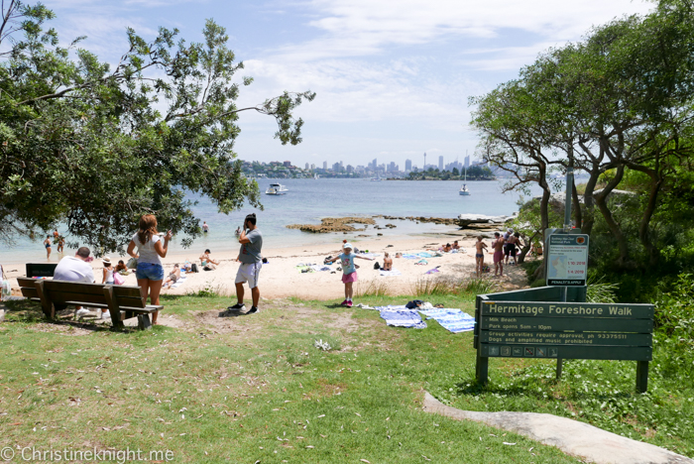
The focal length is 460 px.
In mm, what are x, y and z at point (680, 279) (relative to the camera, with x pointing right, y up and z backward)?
(6728, -950, -9258)

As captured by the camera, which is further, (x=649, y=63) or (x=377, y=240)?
(x=377, y=240)

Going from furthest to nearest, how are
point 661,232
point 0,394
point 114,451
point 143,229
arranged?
point 661,232
point 143,229
point 0,394
point 114,451

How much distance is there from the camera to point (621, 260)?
14.5 m

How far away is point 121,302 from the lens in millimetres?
6910

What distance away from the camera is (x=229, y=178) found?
11.3 meters

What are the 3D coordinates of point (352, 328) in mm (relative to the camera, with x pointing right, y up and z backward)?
(97, -1724, -8188)

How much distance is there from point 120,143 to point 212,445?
636 centimetres

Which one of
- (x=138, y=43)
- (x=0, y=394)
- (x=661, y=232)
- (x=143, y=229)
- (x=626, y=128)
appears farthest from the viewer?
(x=661, y=232)

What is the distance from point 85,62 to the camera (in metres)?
10.0

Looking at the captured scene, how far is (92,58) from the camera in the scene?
1001 centimetres

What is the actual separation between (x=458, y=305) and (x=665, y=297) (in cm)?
442

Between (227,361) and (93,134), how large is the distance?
491 cm

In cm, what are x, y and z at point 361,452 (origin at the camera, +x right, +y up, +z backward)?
(12, -182, -379)

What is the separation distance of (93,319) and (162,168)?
13.1ft

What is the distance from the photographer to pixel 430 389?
17.6ft

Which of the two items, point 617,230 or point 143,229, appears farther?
point 617,230

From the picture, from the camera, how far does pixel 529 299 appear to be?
566 centimetres

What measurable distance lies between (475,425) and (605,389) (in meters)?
1.88

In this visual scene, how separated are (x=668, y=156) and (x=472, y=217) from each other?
35.2 metres

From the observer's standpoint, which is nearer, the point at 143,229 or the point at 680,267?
the point at 143,229

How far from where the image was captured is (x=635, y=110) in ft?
39.5

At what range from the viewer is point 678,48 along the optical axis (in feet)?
37.1
